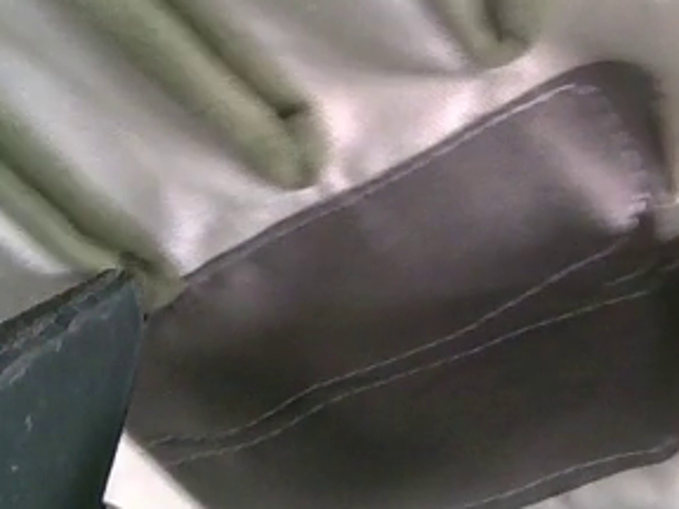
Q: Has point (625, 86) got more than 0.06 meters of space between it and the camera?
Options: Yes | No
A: Yes
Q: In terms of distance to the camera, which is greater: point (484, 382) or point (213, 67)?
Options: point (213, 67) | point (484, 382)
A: point (484, 382)
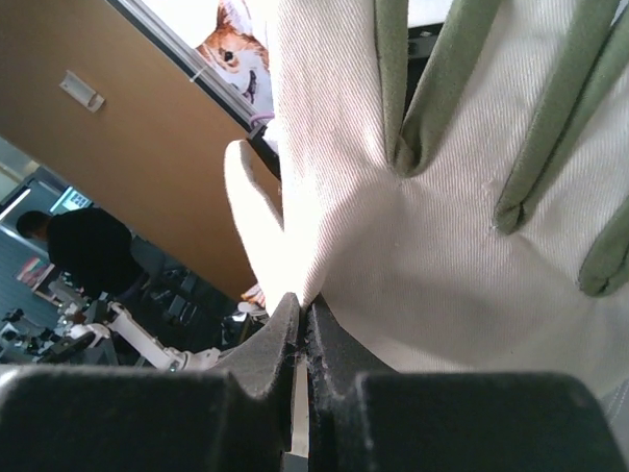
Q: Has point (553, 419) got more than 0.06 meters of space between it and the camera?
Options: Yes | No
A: No
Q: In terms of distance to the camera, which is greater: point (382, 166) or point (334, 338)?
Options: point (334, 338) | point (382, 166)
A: point (382, 166)
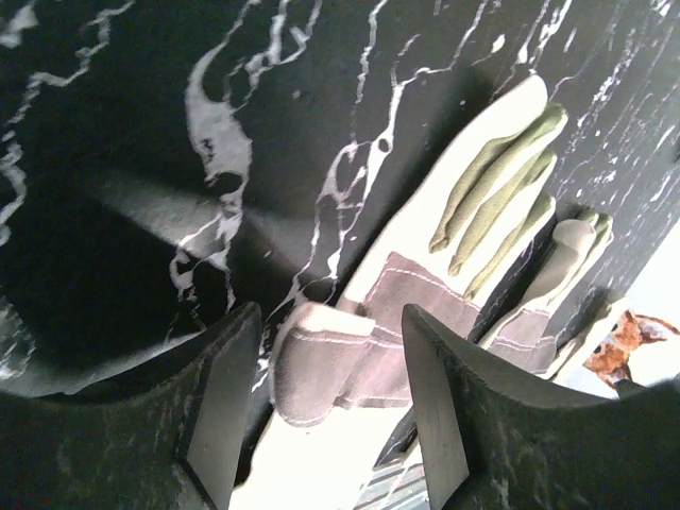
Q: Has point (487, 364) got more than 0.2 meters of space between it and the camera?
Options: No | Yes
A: No
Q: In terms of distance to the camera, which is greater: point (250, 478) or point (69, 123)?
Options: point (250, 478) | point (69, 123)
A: point (250, 478)
